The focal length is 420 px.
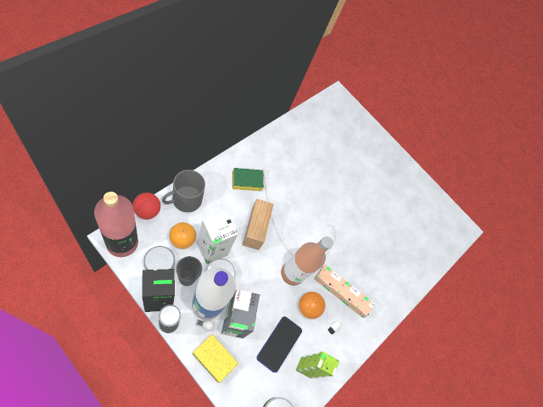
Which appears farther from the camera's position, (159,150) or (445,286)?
(445,286)

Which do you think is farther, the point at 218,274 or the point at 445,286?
the point at 445,286

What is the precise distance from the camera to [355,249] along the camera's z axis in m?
1.37

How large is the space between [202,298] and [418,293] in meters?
0.75

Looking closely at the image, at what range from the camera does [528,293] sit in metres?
2.48

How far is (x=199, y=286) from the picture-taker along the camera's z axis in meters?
0.97

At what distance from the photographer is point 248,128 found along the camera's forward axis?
1840mm

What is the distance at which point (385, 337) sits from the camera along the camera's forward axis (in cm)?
127.9

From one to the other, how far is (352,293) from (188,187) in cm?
59.8

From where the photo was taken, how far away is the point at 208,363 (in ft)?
3.62

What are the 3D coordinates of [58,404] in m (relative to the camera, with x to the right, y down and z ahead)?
(-0.547, 0.519, 1.088)

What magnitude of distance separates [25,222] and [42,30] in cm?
117.6

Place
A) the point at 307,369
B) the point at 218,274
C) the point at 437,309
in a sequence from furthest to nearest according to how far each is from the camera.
the point at 437,309, the point at 307,369, the point at 218,274

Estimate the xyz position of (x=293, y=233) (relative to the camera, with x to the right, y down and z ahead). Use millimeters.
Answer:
(72, 96, 1345)

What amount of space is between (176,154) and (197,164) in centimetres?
22.0

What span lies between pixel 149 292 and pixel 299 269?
39.5 centimetres

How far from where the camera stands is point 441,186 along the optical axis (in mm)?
2647

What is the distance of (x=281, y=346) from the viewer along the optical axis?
1187 mm

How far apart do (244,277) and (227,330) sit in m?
0.20

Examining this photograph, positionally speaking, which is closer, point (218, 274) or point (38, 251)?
point (218, 274)

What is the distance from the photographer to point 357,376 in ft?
6.73

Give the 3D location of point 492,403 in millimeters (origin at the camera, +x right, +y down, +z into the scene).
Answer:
(1129, 1020, 2158)

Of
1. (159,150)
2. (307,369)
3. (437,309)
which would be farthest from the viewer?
(437,309)
